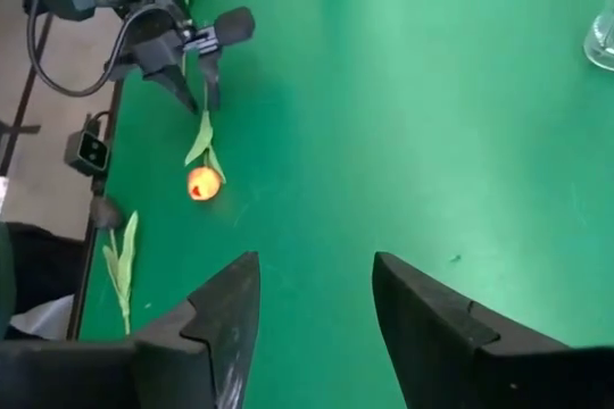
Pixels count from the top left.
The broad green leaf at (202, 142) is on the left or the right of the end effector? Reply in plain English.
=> Left, no doubt.
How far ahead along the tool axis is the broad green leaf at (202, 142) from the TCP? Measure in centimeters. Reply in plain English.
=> Approximately 36.4 centimeters.
